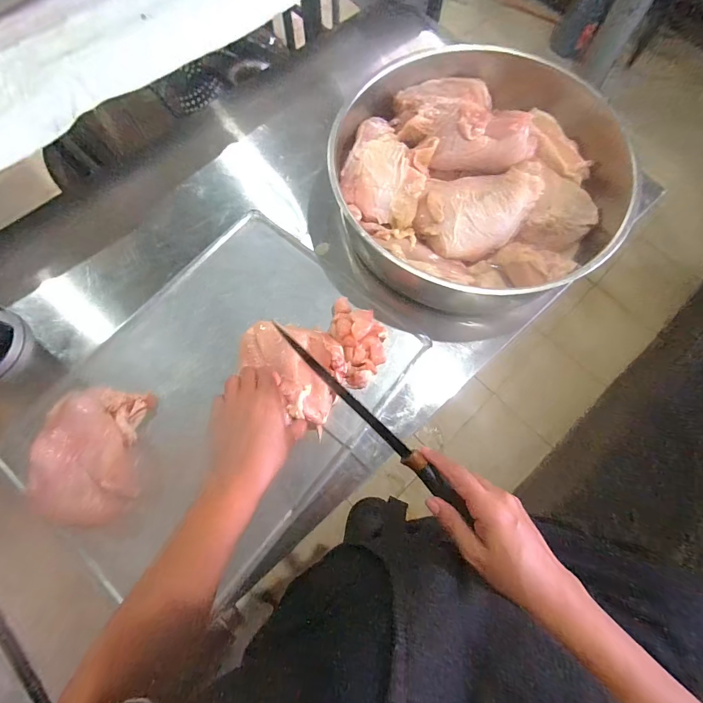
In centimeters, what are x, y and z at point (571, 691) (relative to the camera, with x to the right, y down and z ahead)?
(12.3, 19.0, 20.5)

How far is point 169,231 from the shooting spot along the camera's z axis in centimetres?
54.5

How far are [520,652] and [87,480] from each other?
42.6cm

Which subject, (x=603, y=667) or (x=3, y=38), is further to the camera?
(x=3, y=38)

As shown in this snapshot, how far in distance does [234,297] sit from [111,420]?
0.689 ft

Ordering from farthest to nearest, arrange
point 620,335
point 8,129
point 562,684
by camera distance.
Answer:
point 620,335
point 8,129
point 562,684

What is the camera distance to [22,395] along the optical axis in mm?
465

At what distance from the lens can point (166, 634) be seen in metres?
0.28

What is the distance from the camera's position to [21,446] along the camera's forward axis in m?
0.44

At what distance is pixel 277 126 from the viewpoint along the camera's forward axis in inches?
23.09

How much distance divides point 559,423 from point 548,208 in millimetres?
1165

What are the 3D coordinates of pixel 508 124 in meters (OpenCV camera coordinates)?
(0.196, -0.284, 0.460)

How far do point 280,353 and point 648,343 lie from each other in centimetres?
138.8

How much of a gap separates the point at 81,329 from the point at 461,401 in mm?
1110

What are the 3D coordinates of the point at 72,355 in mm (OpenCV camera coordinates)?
(-364, 5, 479)

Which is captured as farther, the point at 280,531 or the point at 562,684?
the point at 280,531

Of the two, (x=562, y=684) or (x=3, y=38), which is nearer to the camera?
(x=562, y=684)

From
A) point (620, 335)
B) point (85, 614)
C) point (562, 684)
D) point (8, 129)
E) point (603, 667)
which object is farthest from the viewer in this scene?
point (620, 335)

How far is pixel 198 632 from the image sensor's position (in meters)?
0.29

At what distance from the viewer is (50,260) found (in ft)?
1.81

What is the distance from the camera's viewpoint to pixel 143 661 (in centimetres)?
27.4

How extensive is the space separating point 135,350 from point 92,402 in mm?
81

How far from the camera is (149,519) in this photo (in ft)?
1.38
